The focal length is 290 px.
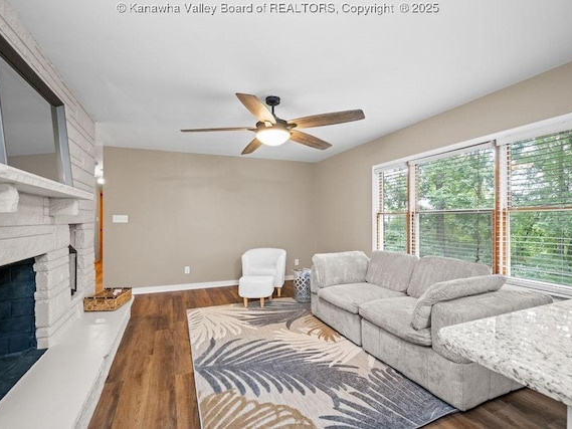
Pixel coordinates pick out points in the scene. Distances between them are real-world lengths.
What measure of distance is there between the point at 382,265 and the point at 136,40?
3.23m

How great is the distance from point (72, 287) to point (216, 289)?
94.0 inches

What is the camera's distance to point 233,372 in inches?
92.3

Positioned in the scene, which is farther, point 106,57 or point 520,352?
point 106,57

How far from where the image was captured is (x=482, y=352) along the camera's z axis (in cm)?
68

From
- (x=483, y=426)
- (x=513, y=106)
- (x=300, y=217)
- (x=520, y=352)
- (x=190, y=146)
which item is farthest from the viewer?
(x=300, y=217)

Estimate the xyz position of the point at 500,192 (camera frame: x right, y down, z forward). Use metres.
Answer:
(2.03, -0.21, 2.78)

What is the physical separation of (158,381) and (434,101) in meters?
3.59

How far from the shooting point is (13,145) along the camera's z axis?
1521 millimetres

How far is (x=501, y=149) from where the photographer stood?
2.77 m

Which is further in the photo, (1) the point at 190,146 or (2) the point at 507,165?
(1) the point at 190,146

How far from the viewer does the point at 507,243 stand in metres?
2.76

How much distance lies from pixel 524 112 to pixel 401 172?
4.88ft

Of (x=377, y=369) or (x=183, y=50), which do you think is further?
(x=377, y=369)

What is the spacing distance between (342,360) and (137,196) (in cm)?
398

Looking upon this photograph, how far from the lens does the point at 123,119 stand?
11.0 feet

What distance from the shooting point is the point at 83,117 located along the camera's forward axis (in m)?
3.05

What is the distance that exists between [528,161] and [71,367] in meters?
3.94

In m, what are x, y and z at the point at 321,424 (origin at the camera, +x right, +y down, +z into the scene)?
(0.22, 1.30, 1.78)

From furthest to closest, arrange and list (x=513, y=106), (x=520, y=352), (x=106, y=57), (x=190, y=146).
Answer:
(x=190, y=146)
(x=513, y=106)
(x=106, y=57)
(x=520, y=352)

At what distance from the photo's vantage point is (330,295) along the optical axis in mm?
3179

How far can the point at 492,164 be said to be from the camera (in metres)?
2.86

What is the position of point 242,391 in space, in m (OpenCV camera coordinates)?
(-0.32, 1.30, 2.09)
